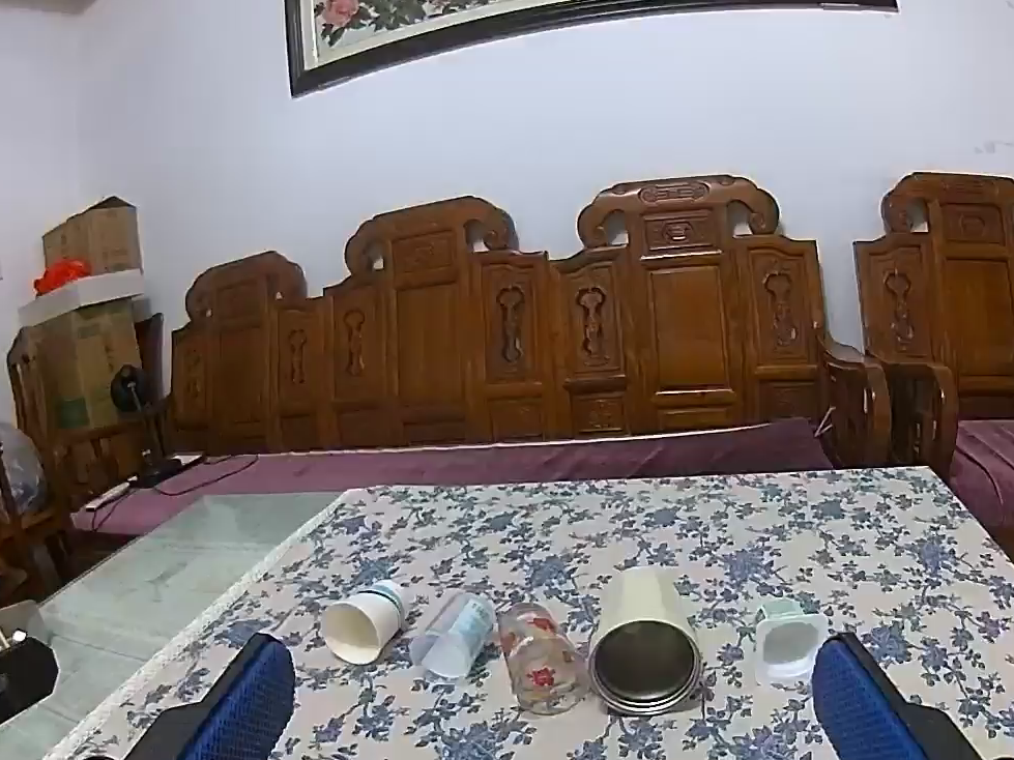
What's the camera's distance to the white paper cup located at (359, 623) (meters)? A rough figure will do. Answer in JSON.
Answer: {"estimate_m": 0.59}
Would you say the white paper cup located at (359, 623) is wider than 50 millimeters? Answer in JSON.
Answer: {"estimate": true}
